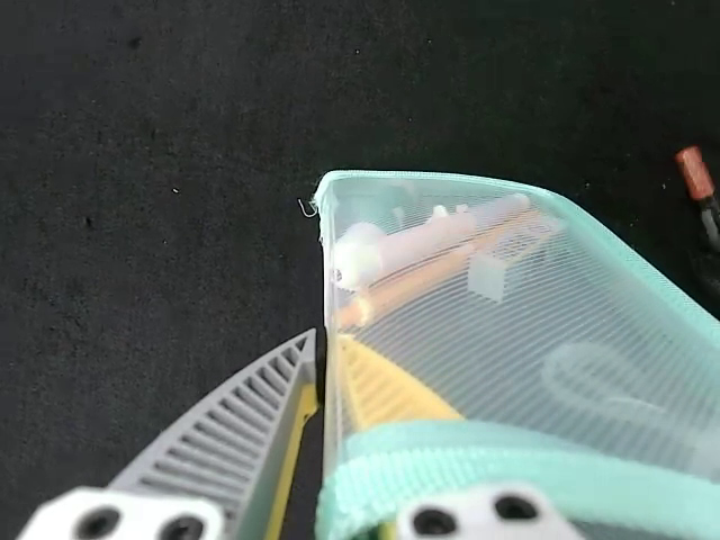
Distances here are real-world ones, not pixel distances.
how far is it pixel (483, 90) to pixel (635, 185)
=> A straight line from pixel (483, 90) to pixel (635, 185) would be 0.085 meters long.
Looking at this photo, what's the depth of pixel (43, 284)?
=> The estimated depth of pixel (43, 284) from the camera is 0.242 meters.
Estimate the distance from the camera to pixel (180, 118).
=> Looking through the camera, pixel (180, 118) is about 0.230 meters away.
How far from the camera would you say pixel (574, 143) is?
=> The scene depth at pixel (574, 143) is 0.236 meters.
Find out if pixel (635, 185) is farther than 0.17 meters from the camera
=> yep
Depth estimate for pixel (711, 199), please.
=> By my estimate, pixel (711, 199) is 0.235 meters from the camera.
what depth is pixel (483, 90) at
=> From the viewpoint of this photo, pixel (483, 90) is 0.229 meters away.
